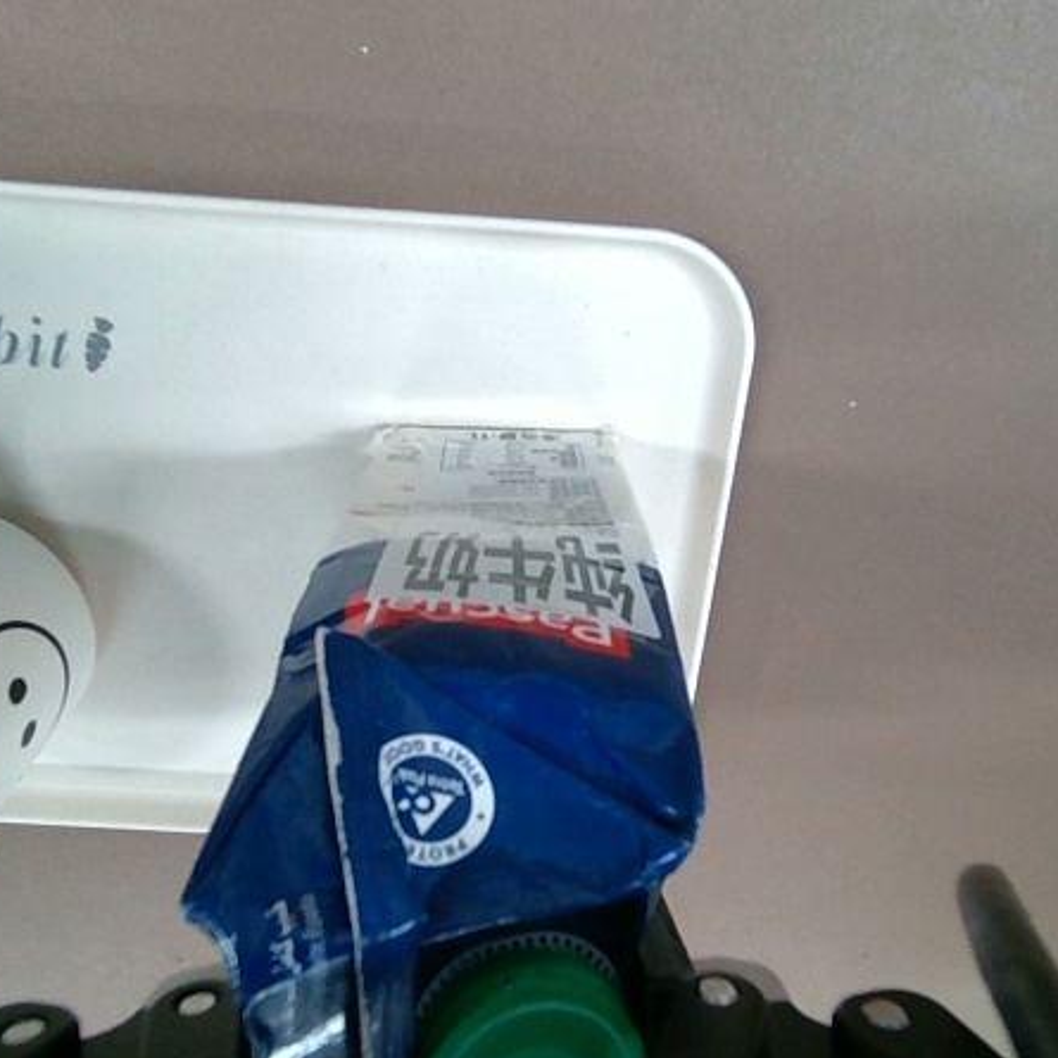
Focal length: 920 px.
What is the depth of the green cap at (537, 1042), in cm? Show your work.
Actual span ≈ 2.6 cm
Edges: (424, 1042), (640, 1042)
Apparent span = 640 − 424 = 216 px
Depth = focal length × actual span / apparent span = 920 × 2.6 / 216 = 11.1 cm
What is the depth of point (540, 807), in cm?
11.7
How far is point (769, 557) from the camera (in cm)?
31.1
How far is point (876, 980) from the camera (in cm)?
40.1
